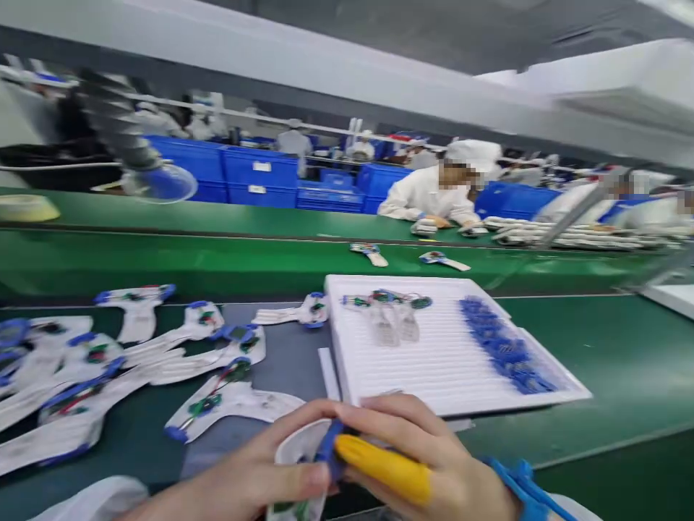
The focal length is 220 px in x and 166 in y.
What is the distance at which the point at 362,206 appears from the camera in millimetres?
2195

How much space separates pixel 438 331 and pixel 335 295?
0.220m

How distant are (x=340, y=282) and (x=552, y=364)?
433mm

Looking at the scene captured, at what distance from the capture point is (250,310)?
1.404ft

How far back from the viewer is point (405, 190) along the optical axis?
1193 mm

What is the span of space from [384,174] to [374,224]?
38.13 inches

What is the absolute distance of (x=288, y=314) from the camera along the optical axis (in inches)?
17.01

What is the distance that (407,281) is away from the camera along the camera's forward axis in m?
0.556

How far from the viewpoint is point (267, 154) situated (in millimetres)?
1731

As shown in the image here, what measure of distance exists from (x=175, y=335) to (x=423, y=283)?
0.519 meters

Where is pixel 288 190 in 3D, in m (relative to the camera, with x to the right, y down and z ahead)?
(-0.503, -0.802, 1.925)

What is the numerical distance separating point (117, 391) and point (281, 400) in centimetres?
21.1

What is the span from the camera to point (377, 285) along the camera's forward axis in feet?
1.716

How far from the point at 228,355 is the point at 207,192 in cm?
198.2

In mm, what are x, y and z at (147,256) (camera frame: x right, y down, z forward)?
(-771, -19, 825)

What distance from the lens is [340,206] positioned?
2116mm

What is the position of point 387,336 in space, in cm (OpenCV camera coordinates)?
(7.1, 18.0, 40.0)

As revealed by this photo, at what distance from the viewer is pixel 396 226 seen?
124.9 cm
